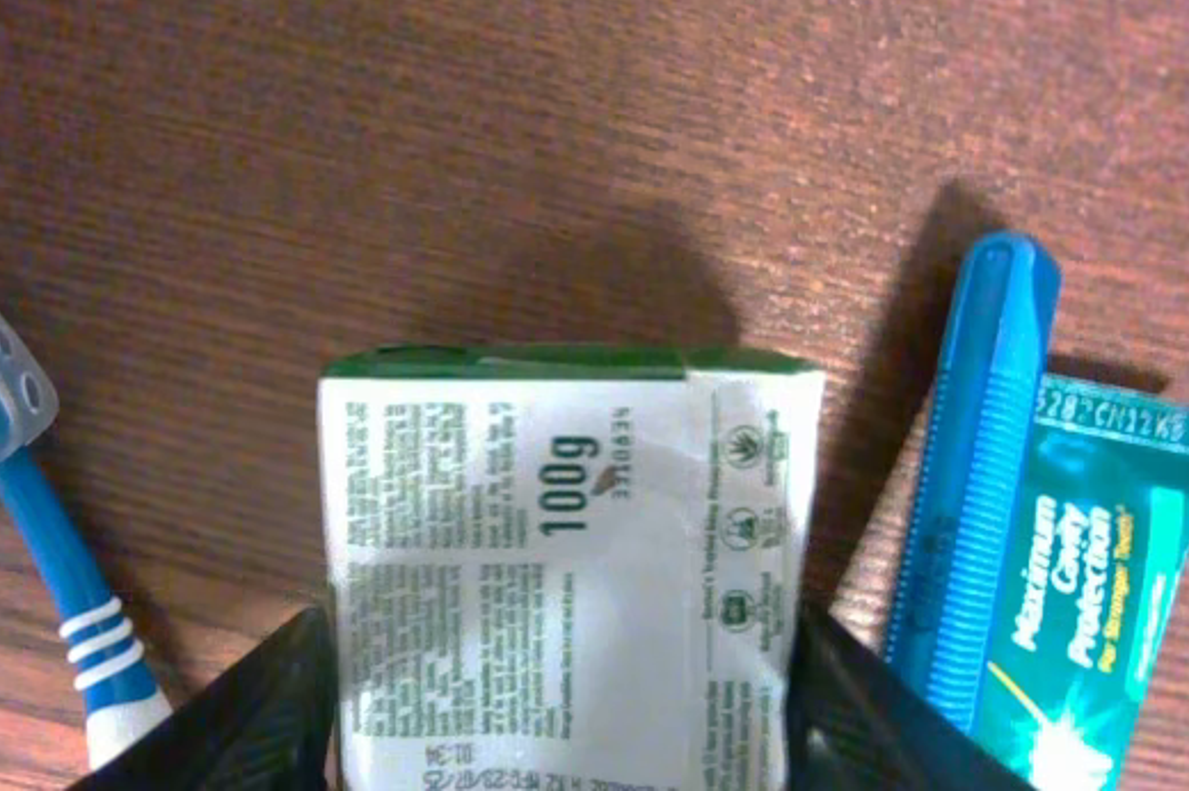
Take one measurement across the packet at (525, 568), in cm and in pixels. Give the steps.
Actual size ≈ 5.0 cm
Edge pixels: (332, 568), (799, 568)
Apparent size = 799 − 332 = 467 px
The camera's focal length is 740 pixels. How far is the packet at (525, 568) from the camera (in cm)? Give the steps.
Depth = focal length × actual size ÷ apparent size = 740 × 5.0 ÷ 467 = 7.9 cm
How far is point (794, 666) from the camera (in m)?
0.08
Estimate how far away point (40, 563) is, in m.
0.10
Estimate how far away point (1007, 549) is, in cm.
9.6
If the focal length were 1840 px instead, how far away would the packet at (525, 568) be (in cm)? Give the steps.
Depth = focal length × actual size ÷ apparent size = 1840 × 5.0 ÷ 467 = 19.7 cm
